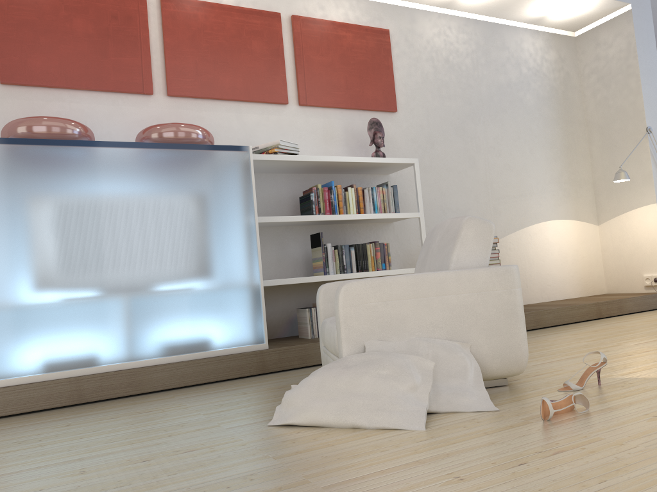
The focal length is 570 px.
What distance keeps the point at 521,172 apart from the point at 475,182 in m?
0.67

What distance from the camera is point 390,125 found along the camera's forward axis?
5317 millimetres

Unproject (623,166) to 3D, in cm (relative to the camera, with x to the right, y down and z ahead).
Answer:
(322, -87, 621)

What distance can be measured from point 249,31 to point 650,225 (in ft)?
14.8

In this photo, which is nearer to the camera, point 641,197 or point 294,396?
point 294,396

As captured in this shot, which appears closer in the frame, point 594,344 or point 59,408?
point 59,408

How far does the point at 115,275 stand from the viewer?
11.3 ft

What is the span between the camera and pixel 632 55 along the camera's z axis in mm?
6054

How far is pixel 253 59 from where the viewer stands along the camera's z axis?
4.70 metres

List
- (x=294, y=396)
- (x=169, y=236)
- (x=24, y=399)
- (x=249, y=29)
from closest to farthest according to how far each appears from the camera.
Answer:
(x=294, y=396)
(x=24, y=399)
(x=169, y=236)
(x=249, y=29)

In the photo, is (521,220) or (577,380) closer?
(577,380)

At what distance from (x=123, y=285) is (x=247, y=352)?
2.97 ft

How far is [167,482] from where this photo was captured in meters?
1.76

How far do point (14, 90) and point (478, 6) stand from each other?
4.37m

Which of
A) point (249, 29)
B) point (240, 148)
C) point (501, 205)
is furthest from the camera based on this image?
point (501, 205)

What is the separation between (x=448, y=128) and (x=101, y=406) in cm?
404

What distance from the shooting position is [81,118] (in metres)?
4.07

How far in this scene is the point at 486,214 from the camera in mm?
5757

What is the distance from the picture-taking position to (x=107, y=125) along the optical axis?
415 cm

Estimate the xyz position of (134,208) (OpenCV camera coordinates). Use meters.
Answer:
(-1.20, -0.23, 3.52)

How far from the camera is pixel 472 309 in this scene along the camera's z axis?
2625 mm

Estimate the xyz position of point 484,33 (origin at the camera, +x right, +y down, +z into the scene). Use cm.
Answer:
(164, -224, 599)

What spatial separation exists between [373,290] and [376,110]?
304 centimetres
